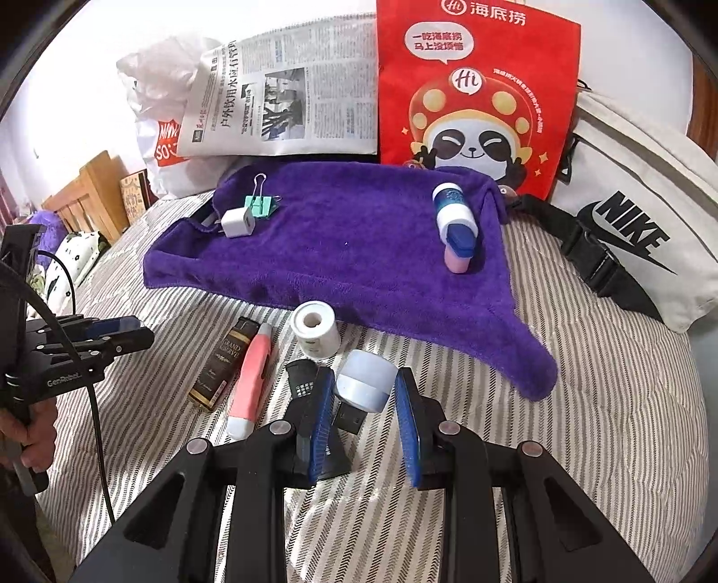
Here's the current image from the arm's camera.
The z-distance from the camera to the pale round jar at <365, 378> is 10.9 centimetres.
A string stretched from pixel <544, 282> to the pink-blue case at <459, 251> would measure 10.3 centimetres.
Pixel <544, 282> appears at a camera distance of 22.8 centimetres.
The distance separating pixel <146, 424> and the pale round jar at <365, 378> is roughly 18.7 centimetres.
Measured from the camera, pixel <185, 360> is 18.9 centimetres away.
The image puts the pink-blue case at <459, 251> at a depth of 20.7 centimetres.
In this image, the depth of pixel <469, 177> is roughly 27.7 centimetres.
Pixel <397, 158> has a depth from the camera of 31.1 centimetres.
